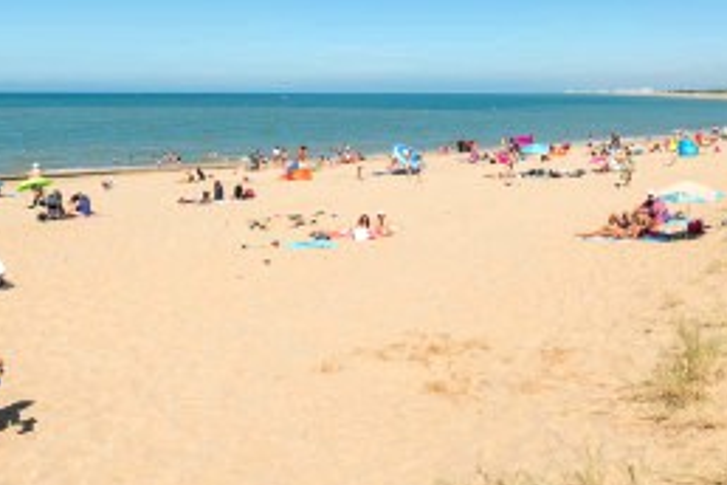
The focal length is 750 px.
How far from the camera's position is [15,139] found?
189 ft

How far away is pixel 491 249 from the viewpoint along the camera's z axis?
638 inches

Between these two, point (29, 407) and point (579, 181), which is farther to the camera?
point (579, 181)

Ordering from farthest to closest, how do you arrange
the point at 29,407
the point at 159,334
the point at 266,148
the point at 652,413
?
the point at 266,148, the point at 159,334, the point at 29,407, the point at 652,413

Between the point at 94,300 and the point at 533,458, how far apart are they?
917 cm

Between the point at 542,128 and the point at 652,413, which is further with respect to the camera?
the point at 542,128

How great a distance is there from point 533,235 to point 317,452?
11602mm

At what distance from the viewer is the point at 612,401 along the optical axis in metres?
7.29

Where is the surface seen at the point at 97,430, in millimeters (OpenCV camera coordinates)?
(-2600, 1802, 7970)

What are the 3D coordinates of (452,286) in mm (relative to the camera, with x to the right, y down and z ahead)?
(1573, 706, 13080)

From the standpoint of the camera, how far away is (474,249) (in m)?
16.4

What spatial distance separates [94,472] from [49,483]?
0.36 metres

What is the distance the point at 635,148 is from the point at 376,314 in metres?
35.6

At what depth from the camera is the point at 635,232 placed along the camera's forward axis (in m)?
15.8

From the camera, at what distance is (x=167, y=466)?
711 centimetres

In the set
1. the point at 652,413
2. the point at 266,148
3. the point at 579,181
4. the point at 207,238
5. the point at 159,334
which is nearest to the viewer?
the point at 652,413

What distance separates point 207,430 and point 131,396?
145 cm

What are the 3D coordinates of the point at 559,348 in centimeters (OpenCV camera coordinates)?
(242, 125, 924)

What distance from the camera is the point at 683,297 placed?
10.7 m

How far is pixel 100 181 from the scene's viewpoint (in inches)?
1310

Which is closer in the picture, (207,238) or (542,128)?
(207,238)

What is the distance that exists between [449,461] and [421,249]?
10355 millimetres

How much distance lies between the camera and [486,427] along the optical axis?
7130mm
